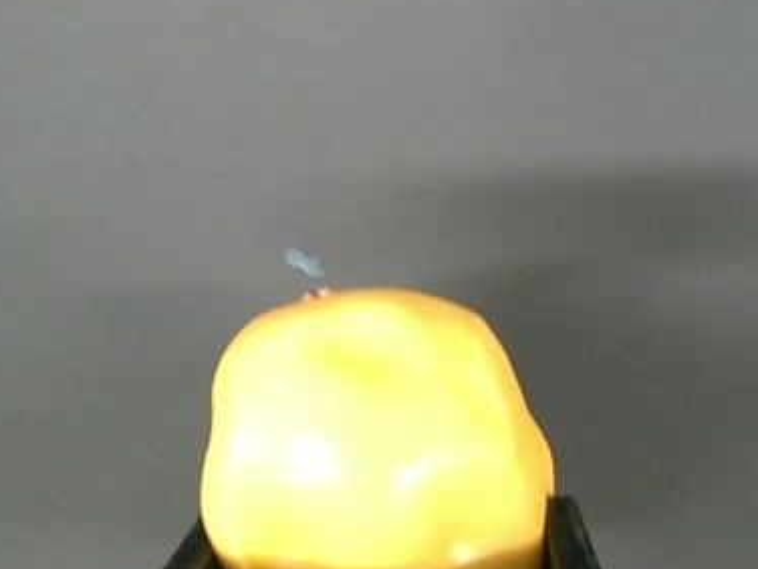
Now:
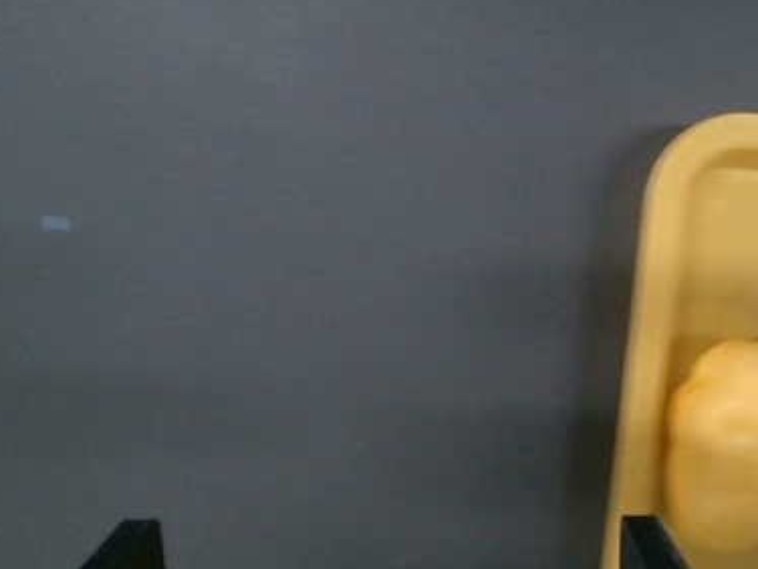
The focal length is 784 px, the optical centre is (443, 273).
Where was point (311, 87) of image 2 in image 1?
[656, 28]
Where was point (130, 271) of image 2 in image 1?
hidden
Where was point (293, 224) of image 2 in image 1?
[630, 231]
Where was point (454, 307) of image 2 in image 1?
out of view
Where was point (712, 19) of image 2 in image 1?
out of view
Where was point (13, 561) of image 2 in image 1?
out of view
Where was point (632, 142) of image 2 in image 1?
out of view
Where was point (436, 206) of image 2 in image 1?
out of view
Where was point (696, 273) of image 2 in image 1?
out of view
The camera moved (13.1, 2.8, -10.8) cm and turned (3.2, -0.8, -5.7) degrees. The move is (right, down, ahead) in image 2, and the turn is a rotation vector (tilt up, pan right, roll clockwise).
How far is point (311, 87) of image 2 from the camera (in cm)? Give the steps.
Match in image 1: (656, 28)
Lens distortion: small
With the camera's turn undone = (656, 28) rotated by (-3.2, 0.8, 5.7) degrees = (685, 97)
Shift in x = 685 - 311 = 374 px
Pixels from centre = 685 - 443 = 242 px
Depth = (focal length * move right - pixels from centre * move ahead) / shift = (784 * 13.1 - 242 * (-10.8)) / 374 = (10270.4 - (-2613.6)) / 374 = 12884 / 374 = 34.4 cm
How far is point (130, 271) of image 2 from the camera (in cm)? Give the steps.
Match in image 1: hidden, so can't triangulate
Estimated depth ≈ 36.2 cm
